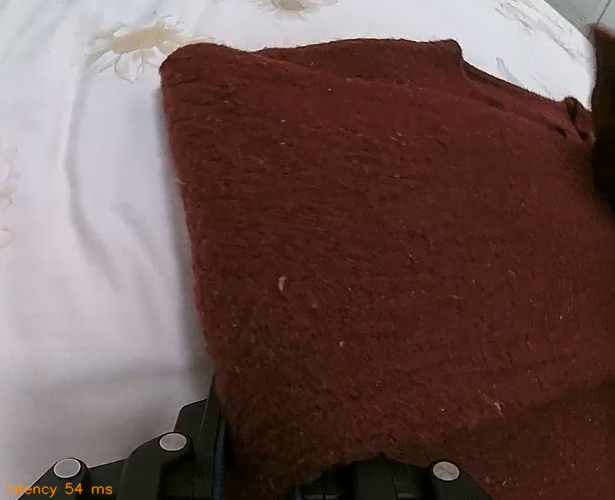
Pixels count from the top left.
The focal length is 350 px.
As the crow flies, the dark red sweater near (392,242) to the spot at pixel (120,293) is 3 inches.
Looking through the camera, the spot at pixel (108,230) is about 4 inches away.
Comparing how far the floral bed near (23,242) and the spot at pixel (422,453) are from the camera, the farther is the floral bed near (23,242).
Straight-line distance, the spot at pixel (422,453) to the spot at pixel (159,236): 4 inches.
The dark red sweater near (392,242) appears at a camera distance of 4 inches.
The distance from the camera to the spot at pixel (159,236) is 4 inches.
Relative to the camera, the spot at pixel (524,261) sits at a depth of 4 inches.
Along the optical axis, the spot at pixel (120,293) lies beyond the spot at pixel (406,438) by 1 inch.
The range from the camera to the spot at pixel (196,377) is 4 inches.
